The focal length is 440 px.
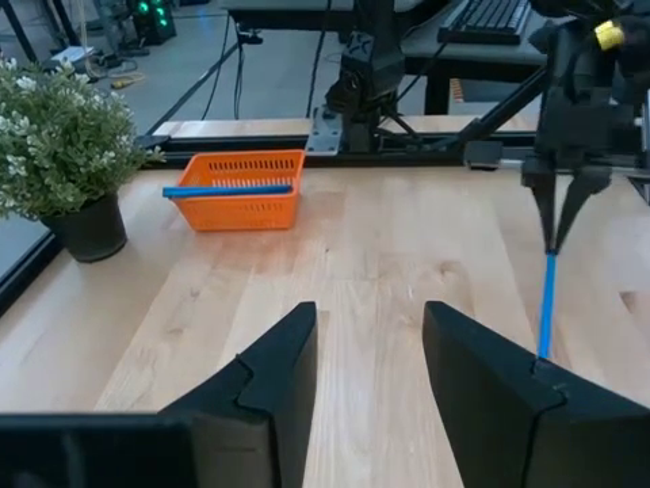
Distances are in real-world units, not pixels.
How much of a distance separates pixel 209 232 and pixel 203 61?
391.3cm

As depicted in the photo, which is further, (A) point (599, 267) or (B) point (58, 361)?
(A) point (599, 267)

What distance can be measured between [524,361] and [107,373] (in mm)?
413

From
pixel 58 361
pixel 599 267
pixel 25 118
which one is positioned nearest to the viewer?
pixel 25 118

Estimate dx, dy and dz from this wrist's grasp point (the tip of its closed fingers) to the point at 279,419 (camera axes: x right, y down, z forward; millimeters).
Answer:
(-19, 5, -47)

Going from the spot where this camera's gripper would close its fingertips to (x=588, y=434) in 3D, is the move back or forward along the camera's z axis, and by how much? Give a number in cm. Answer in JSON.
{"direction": "back", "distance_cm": 6.2}

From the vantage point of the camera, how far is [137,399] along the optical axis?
0.376 m

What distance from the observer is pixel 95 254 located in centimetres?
52.2

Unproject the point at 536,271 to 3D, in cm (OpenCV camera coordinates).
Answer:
(22.2, 2.9, 45.3)

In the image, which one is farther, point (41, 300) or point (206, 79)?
point (206, 79)

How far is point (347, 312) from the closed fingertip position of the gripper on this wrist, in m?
0.328

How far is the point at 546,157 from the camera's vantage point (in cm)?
39.3

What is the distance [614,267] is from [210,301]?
42.3 cm

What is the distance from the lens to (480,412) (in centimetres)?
7.4

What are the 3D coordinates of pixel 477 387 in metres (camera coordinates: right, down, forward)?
(0.026, 0.025, 0.075)

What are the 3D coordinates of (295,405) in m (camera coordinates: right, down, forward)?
(-0.005, 0.027, 0.074)

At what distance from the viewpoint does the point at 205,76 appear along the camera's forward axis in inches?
141.25

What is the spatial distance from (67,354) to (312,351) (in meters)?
0.422

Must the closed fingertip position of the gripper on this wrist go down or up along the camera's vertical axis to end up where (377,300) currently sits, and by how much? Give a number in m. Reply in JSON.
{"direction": "down", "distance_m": 0.037}

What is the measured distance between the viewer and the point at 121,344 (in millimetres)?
424

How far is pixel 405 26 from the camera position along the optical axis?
91.4cm

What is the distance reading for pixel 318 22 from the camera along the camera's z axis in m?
0.954

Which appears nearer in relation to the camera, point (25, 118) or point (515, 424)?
point (515, 424)

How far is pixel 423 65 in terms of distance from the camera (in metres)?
0.873

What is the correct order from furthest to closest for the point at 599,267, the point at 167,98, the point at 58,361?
1. the point at 167,98
2. the point at 599,267
3. the point at 58,361

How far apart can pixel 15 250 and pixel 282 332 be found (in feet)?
8.081

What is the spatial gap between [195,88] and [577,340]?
3.442m
